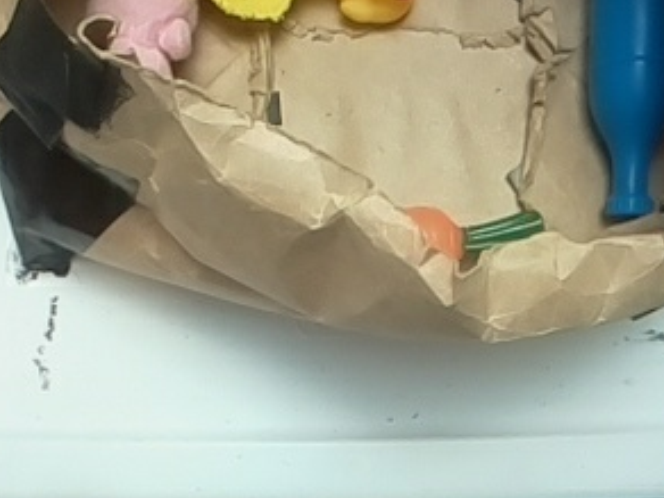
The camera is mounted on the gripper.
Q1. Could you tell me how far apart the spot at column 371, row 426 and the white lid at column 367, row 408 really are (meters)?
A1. 0.007 meters

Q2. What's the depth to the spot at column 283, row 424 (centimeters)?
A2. 28.0 centimeters

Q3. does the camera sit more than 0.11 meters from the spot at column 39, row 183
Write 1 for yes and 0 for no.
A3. 1

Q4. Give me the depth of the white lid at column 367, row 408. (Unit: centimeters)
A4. 28.2 centimeters

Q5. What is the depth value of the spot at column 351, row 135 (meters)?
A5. 0.298 meters

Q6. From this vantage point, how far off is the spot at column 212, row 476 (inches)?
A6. 10.8 inches

